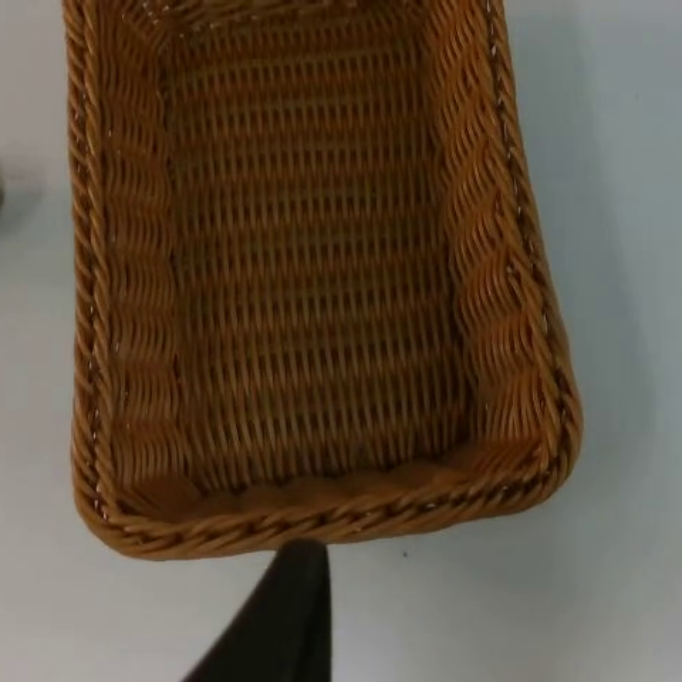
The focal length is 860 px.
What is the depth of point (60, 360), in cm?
40.9
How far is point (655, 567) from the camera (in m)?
0.375
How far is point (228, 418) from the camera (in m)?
0.396
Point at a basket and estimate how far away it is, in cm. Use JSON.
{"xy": [323, 348], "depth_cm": 40.5}
